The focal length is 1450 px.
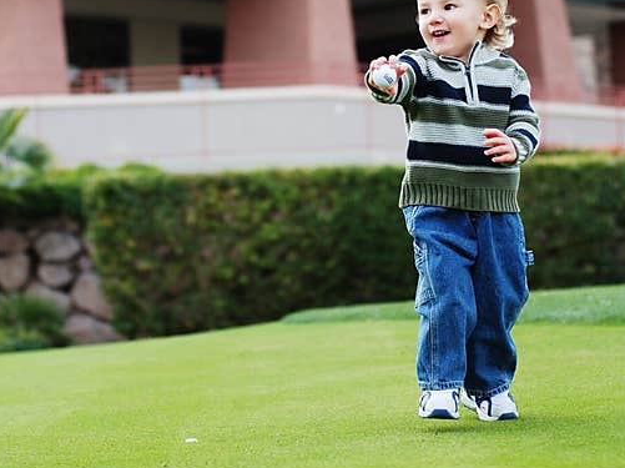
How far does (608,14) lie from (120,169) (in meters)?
19.3

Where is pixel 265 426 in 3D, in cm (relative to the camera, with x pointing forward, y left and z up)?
(608, 20, -81)

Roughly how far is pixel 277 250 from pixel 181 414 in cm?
1073

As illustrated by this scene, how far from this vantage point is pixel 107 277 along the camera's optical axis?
56.1 feet

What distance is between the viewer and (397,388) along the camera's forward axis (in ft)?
24.1

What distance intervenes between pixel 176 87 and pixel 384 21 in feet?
27.7

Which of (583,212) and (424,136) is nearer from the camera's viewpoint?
(424,136)

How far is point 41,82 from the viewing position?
23577 millimetres

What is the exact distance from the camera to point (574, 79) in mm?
29592

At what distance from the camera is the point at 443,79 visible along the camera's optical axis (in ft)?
19.3

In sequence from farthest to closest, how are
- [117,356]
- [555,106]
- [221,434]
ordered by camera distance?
[555,106], [117,356], [221,434]

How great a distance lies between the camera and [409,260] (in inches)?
708

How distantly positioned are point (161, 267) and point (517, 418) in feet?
37.9

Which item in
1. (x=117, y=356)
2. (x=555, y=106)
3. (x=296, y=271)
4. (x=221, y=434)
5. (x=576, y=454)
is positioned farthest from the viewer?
(x=555, y=106)

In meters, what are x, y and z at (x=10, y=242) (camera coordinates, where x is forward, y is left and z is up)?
(18.51, 3.89, -0.11)

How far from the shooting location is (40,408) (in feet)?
24.4

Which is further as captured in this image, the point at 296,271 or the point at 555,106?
the point at 555,106

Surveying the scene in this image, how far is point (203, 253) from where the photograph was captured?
1727 cm

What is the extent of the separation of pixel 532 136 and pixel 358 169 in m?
12.0

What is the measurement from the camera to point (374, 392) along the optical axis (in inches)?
285

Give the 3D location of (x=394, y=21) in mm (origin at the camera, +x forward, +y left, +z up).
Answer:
(33401, -1898, 4892)

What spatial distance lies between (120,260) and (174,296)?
786mm

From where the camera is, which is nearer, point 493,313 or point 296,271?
point 493,313
